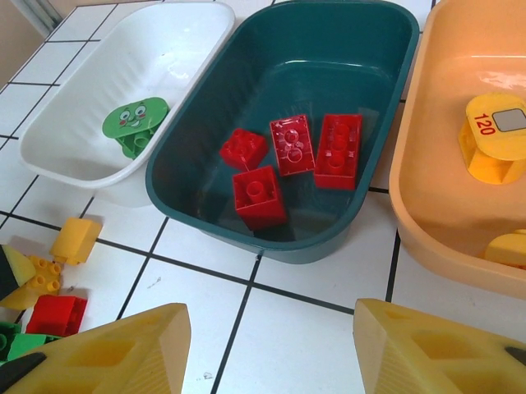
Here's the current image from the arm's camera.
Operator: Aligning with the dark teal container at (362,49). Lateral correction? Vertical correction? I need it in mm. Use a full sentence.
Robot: Relative to where the gripper currently aims, the dark teal container at (362,49) lies 93 mm to the right and 64 mm up.
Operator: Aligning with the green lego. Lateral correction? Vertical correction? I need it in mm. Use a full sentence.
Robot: Relative to where the gripper currently aims, the green lego lies 112 mm to the left and 7 mm up.
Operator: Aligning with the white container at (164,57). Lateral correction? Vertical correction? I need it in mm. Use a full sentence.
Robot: Relative to where the gripper currently aims, the white container at (164,57) lies 131 mm to the left and 51 mm up.
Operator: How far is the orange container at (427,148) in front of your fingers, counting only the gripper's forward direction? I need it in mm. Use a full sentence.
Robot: Projected onto the approach axis, the distance from the fingertips to the orange container at (427,148) comes to 191 mm.
